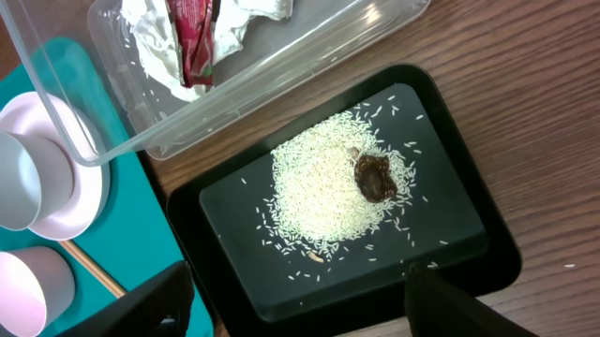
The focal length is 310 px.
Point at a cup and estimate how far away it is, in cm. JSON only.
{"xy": [22, 182], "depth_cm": 40.7}
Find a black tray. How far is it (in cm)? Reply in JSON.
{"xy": [269, 305], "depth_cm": 33.3}
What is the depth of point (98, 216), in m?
0.39
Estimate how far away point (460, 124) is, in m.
0.25
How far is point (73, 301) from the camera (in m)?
0.43
